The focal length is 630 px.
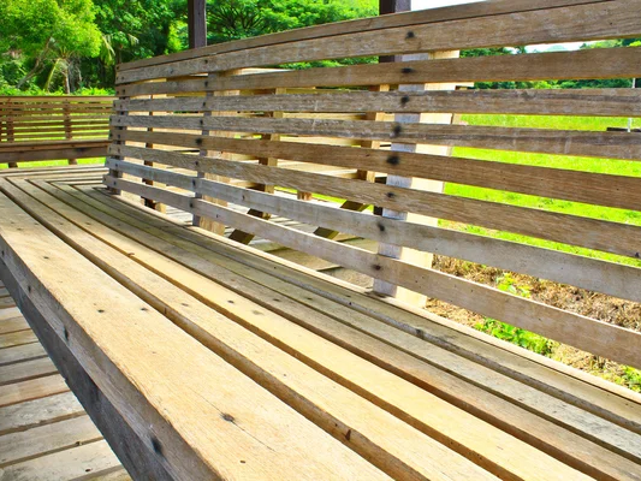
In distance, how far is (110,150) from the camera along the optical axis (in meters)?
5.16

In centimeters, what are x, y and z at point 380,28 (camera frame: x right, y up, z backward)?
(23, 81, -240)

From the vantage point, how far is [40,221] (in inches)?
142

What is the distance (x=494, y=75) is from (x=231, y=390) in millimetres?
1253

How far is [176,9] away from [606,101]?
1403 inches

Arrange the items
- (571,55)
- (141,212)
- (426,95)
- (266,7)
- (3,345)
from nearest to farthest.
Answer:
(571,55) → (426,95) → (3,345) → (141,212) → (266,7)

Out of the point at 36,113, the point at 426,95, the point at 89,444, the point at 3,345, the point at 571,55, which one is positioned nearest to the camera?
the point at 571,55

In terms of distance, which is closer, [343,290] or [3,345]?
[343,290]

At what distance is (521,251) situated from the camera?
1915 millimetres

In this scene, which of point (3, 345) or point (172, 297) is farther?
point (3, 345)

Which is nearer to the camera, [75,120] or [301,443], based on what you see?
[301,443]

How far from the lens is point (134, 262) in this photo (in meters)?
2.74

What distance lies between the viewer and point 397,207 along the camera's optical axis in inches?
91.2

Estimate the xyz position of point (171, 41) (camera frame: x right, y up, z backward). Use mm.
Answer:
(-8295, 11069, -35117)

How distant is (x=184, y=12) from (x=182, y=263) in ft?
113

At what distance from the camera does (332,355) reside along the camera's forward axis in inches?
70.6

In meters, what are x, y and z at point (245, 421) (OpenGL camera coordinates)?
(-0.16, -0.38, -1.33)

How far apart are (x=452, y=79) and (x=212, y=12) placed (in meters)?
32.7

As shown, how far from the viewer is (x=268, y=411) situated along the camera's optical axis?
4.57ft

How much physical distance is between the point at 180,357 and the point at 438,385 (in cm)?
68

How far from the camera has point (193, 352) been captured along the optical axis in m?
1.71

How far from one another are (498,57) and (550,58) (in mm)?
171

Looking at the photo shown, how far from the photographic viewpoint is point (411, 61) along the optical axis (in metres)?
2.27
